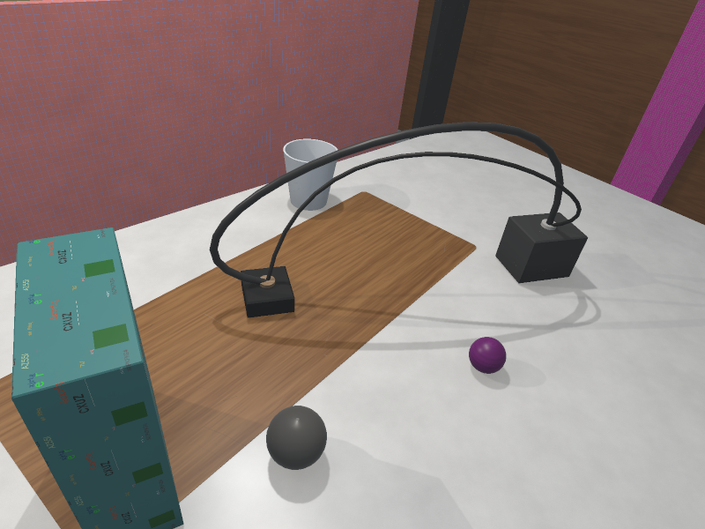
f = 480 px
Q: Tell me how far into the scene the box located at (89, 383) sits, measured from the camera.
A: about 27.1 cm
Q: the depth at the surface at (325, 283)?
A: about 67.4 cm
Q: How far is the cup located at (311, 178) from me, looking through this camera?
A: about 77.5 cm
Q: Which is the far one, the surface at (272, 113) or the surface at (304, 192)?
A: the surface at (272, 113)
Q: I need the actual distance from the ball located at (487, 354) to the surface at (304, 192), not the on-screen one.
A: about 40.7 cm
